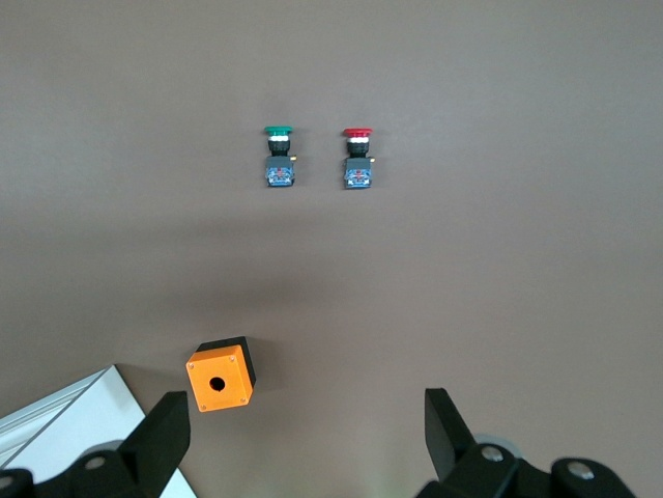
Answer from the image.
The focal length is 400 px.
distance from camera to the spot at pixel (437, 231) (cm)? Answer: 57.4
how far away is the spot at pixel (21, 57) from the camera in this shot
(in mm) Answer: 530
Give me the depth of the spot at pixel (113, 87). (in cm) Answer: 53.7
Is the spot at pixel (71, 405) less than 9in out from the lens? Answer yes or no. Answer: No
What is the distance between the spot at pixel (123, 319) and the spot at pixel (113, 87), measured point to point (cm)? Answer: 33.3
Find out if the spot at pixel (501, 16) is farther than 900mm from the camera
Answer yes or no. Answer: No
